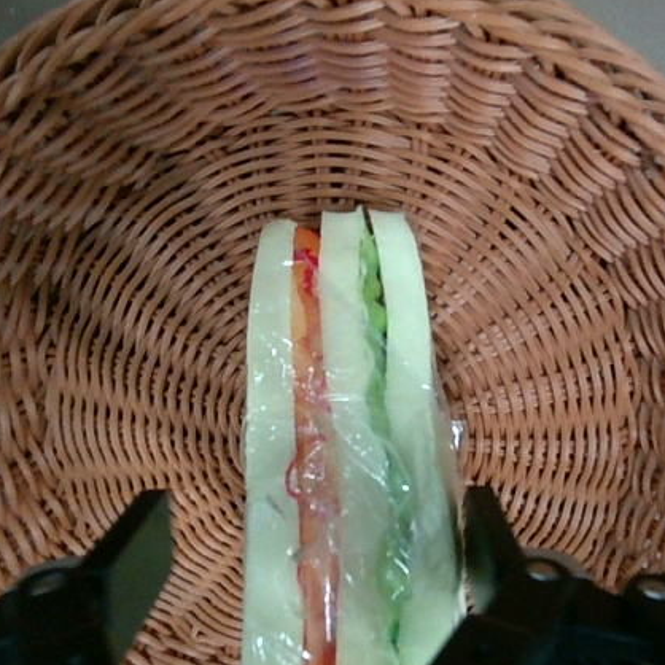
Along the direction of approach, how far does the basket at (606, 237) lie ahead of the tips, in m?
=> ~0.045 m
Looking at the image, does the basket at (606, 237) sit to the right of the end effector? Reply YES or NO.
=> YES
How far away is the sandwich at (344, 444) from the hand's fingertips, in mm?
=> ~29 mm
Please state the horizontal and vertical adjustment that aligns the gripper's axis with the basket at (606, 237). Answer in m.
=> right 0.077 m, then up 0.069 m
